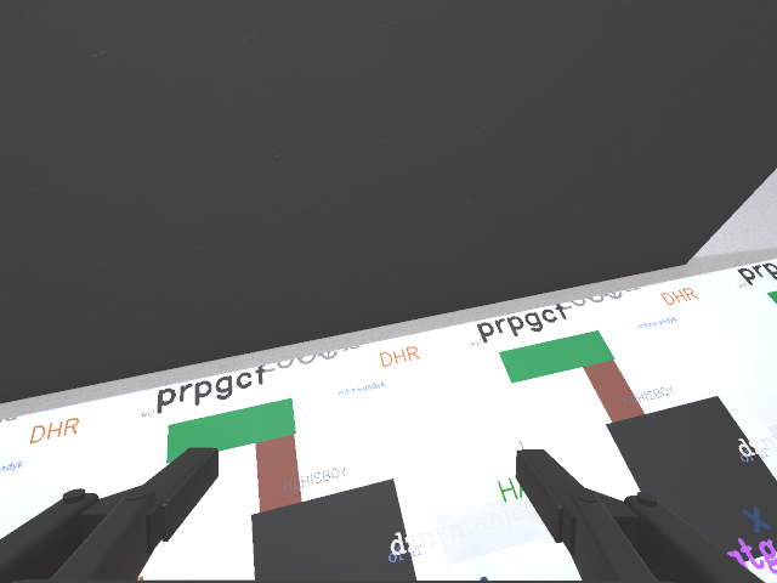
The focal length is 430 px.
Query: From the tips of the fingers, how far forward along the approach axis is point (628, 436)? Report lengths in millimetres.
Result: 99 mm
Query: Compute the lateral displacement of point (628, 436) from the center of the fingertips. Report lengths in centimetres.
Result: right 14.4 cm
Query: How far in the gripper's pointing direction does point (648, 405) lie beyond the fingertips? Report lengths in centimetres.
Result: 11.0 cm
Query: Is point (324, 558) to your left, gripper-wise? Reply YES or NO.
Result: YES
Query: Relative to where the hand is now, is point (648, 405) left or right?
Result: right
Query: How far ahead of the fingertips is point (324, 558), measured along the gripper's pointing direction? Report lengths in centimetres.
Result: 6.4 cm
